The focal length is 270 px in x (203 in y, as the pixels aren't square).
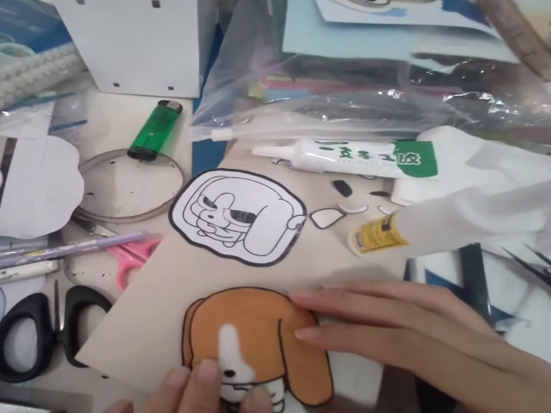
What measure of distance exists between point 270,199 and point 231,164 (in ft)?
0.143

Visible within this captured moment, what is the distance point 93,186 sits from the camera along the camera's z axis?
0.570 feet

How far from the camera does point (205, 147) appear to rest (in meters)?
0.207

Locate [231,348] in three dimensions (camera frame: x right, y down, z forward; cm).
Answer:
(-2.1, 8.7, 12.4)

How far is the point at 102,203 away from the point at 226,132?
108 millimetres

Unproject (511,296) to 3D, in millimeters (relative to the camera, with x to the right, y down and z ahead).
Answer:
(142, 76, 212)

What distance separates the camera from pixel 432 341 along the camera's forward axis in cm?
11.8

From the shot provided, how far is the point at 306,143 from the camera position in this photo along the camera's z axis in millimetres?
180

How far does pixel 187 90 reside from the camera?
8.95 inches

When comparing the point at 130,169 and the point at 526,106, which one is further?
the point at 526,106

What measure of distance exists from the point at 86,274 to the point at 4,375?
0.071m

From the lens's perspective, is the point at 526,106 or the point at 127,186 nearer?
the point at 127,186

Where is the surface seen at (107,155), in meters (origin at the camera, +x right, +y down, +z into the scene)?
(-0.130, -0.054, 0.188)

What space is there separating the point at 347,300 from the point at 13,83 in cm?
27.1

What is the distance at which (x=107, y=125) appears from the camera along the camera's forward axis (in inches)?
7.99

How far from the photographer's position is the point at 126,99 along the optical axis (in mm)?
219

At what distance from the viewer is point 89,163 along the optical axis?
18.0cm

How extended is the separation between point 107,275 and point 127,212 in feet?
0.186

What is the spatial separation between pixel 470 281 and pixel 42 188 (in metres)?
0.274

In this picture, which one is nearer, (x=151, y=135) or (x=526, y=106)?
(x=151, y=135)

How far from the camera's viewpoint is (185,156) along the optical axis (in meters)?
0.211
